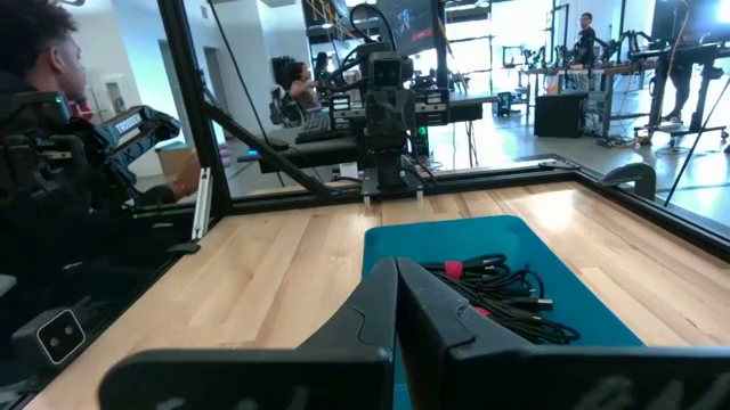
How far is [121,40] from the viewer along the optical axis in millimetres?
4098

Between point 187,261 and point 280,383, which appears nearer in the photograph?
point 280,383

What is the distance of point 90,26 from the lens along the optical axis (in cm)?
401.3

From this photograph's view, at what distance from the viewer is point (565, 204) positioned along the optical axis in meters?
0.631

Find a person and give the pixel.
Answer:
(34, 47)

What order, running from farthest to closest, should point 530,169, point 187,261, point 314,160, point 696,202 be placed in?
1. point 696,202
2. point 314,160
3. point 530,169
4. point 187,261

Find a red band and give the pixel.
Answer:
(453, 270)

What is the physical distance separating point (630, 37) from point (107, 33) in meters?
5.866

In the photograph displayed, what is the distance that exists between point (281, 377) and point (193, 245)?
26.10 inches

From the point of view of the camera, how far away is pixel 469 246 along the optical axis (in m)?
0.450

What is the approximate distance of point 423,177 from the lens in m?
0.802

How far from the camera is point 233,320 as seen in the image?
42.3 cm

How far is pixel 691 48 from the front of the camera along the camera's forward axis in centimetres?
377.2

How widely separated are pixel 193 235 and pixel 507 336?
706 millimetres

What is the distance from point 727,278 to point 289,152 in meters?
0.939

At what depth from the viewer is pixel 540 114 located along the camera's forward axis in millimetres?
4764

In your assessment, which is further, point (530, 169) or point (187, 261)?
point (530, 169)

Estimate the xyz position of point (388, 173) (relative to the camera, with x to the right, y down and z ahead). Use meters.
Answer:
(0.052, -0.068, 0.744)

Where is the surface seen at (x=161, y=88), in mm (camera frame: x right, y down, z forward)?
(-2517, -1493, 4590)
